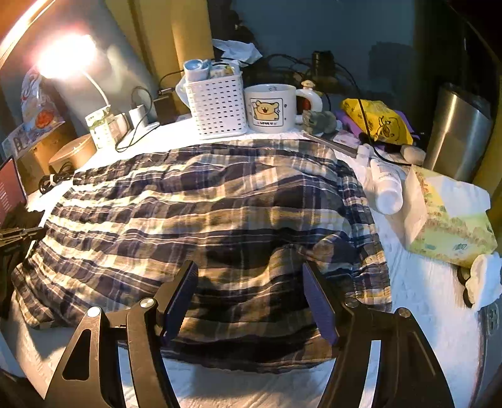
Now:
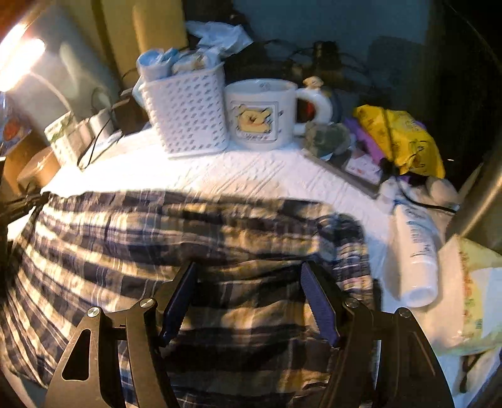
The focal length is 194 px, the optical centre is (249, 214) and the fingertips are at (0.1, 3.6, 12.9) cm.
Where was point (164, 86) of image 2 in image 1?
[203, 85]
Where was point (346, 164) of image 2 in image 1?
[333, 137]
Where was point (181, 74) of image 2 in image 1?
[216, 77]
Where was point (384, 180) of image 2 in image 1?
[361, 145]
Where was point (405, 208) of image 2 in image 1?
[378, 160]
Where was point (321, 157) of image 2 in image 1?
[315, 134]
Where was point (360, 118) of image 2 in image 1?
[345, 109]
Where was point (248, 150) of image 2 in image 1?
[262, 133]
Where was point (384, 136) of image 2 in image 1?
[361, 118]
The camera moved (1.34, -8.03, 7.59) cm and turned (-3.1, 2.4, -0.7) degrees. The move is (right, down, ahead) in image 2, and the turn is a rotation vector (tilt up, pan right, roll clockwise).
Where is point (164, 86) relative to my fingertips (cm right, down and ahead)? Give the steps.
Same point in image 1: (203, 85)
Lens distortion: too large to triangulate
Estimated depth ≈ 17.0 cm
Right of the camera ≈ -9.8 cm
Down from the camera ≈ -14.6 cm
From the fingertips = (right, down, depth) − fingertips = (-9.8, -14.6, 17.0) − (0.1, 3.6, 12.9) = (-9.9, -18.2, 4.1) cm
Would the fingertips close on that exact spot? no
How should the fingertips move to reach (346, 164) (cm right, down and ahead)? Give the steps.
Same point in image 1: (333, 137)
Lens distortion: too large to triangulate
Estimated depth ≈ 20.4 cm
Right of the camera ≈ 11.5 cm
Down from the camera ≈ -5.9 cm
From the fingertips = (right, down, depth) − fingertips = (11.5, -5.9, 20.4) − (0.1, 3.6, 12.9) = (11.4, -9.5, 7.5) cm
Would the fingertips close on that exact spot? no
